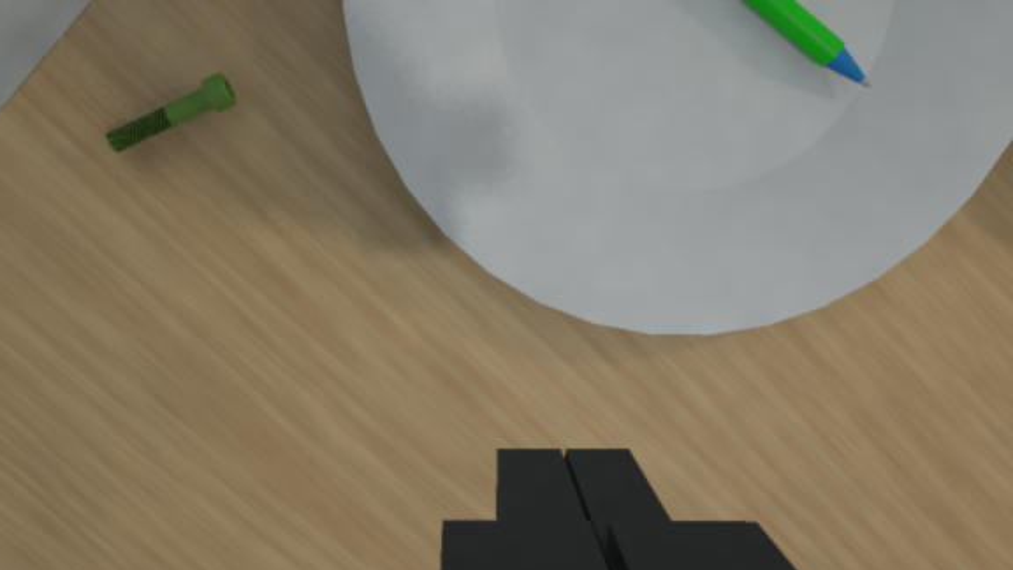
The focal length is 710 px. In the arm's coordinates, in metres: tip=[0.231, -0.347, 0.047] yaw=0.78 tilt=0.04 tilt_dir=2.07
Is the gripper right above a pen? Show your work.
Pen: at (809, 36)
Spot straight below the gripper: (511, 350)
Error right in the image: about 0.102 m
Error up in the image: about 0.116 m
Image right, in the arm's axes = (cos(yaw), sin(yaw)) = (cos(0.78), sin(0.78)) = (0.711, 0.703)
Image up, in the arm's axes = (-sin(yaw), cos(yaw)) = (-0.703, 0.711)
Move = error right * image right + error up * image up = 0.102 * (0.711, 0.703) + 0.116 * (-0.703, 0.711) = (-0.009, 0.154) m
Target = tip + move = (0.231, -0.347) + (-0.009, 0.154) = (0.222, -0.193) m
Length of the move = sqrt((-0.009)^2 + 0.154^2) = 0.154 m
Lined up (within 0.02 m)? 0.154 >= 0.02, so no
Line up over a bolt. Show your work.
Bolt: at (174, 113)
Spot straight below the gripper: (511, 350)
Error right in the image: about -0.123 m
Error up in the image: about 0.091 m
Image right, in the arm's axes = (cos(yaw), sin(yaw)) = (cos(0.78), sin(0.78)) = (0.711, 0.703)
Image up, in the arm's axes = (-sin(yaw), cos(yaw)) = (-0.703, 0.711)
Move = error right * image right + error up * image up = -0.123 * (0.711, 0.703) + 0.091 * (-0.703, 0.711) = (-0.151, -0.022) m
Target = tip + move = (0.231, -0.347) + (-0.151, -0.022) = (0.080, -0.369) m
Length of the move = sqrt((-0.151)^2 + (-0.022)^2) = 0.153 m
Lined up before moving (within 0.02 m)? 0.153 >= 0.02, so no
